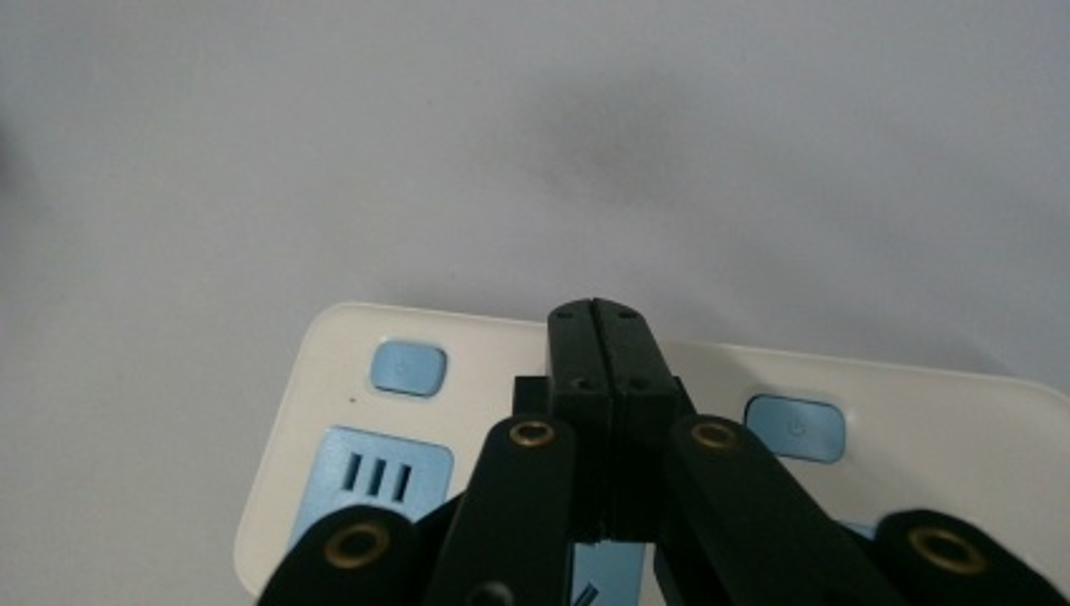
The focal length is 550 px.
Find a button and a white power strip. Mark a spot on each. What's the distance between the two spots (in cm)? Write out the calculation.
Button: pixel (801, 427), depth: about 10.5 cm
White power strip: pixel (957, 450), depth: about 9.8 cm
Gap in the image plane: about 2.5 cm
Depth gap = 10.5 - 9.8 = 0.7 cm
Distance = sqrt(gap in the image plane^2 + depth gap^2) = sqrt(2.5^2 + 0.7^2) = 2.6 cm
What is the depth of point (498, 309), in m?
0.161
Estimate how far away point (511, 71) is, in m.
0.194
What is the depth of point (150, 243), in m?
0.208
